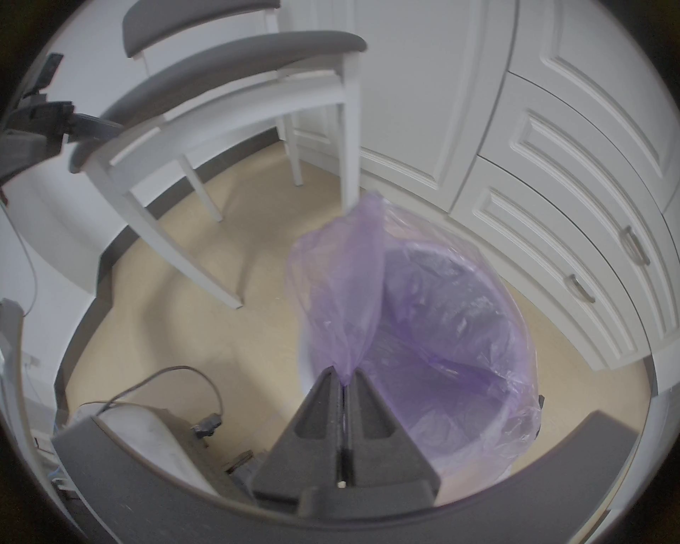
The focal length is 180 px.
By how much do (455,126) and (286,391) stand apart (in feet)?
2.15

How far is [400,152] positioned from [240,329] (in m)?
0.61

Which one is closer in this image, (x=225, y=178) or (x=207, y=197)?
(x=207, y=197)

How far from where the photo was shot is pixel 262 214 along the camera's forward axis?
1.932 feet

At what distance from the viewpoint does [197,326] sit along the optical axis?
1.320ft

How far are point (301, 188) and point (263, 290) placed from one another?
419mm

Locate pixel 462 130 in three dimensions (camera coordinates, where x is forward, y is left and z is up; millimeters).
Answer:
(272, -251, 291)

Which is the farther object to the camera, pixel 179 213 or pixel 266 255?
pixel 179 213

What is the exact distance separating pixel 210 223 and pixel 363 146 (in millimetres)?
596

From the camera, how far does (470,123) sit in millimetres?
249

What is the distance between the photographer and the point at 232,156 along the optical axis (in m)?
0.77

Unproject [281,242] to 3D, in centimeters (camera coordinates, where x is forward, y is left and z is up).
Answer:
(52.3, 17.3, 8.8)

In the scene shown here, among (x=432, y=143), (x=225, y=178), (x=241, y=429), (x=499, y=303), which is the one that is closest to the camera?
(x=499, y=303)

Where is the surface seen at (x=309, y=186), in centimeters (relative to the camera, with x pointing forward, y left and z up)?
(65.5, 11.4, 33.0)

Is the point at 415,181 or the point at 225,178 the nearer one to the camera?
the point at 415,181

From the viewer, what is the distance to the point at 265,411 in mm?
311

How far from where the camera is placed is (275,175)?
2.332ft

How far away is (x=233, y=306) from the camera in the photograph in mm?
411

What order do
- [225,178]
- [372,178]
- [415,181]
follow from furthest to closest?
1. [225,178]
2. [372,178]
3. [415,181]

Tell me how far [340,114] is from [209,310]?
0.53 m

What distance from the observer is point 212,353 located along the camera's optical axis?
36.9 centimetres

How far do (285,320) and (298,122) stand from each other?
0.70 metres

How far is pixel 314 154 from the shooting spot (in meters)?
0.67
